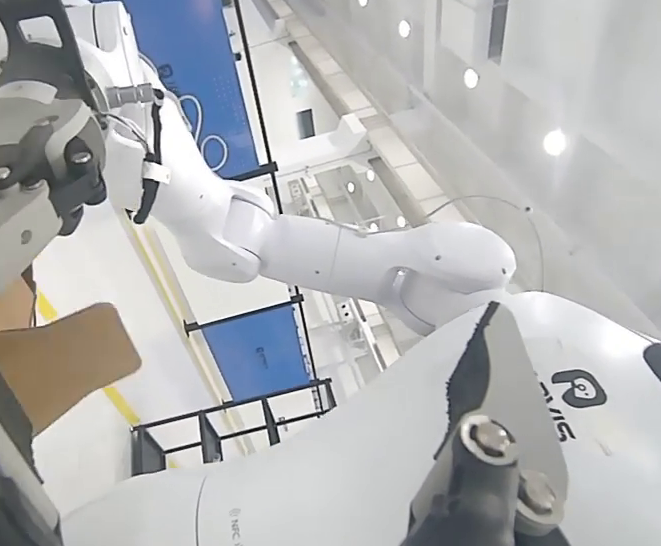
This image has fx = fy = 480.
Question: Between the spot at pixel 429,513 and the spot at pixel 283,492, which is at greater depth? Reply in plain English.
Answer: The spot at pixel 283,492 is the more distant one.

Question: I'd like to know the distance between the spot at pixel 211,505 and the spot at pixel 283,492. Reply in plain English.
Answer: Around 7.6 cm.

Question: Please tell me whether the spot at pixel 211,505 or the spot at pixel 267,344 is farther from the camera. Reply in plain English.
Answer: The spot at pixel 267,344 is the farther one.

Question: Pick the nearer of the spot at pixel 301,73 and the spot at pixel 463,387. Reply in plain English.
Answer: It's the spot at pixel 463,387.

